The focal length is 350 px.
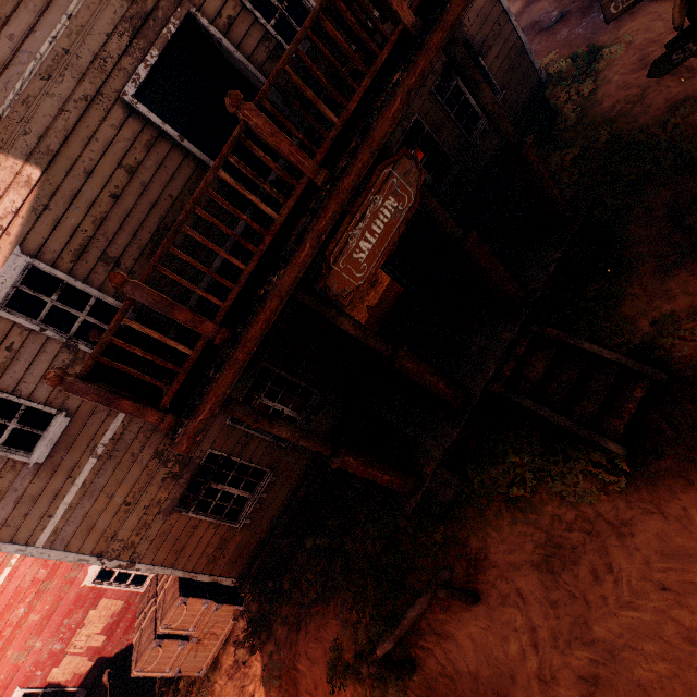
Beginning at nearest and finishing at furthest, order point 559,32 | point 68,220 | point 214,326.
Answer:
point 214,326
point 68,220
point 559,32

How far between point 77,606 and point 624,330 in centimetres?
1403

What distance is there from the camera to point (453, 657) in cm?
505

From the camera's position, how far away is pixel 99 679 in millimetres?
9984

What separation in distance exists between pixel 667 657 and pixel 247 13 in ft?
33.0

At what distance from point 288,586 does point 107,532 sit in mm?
4173

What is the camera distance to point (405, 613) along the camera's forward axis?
16.2 feet

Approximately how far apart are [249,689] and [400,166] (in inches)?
414

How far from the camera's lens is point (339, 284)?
3.80 metres

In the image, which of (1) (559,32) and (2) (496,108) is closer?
(2) (496,108)

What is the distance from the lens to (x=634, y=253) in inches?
232

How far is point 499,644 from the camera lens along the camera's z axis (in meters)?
4.71

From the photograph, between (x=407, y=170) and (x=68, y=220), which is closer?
(x=407, y=170)

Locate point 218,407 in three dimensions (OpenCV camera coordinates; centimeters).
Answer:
(-131, 60, 350)

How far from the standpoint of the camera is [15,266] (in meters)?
5.01

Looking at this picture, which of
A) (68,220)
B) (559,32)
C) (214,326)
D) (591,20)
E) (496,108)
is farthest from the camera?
(559,32)

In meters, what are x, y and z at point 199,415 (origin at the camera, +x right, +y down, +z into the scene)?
(-1.47, 0.66, 3.44)

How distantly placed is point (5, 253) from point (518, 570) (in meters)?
8.57

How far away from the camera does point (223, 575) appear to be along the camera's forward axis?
7.70 metres

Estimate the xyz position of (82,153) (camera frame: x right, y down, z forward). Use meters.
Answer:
(-3.88, -2.85, 5.07)

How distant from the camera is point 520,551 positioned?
5.04 meters

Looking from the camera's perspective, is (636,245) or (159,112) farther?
(159,112)

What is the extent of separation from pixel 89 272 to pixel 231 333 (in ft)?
11.8
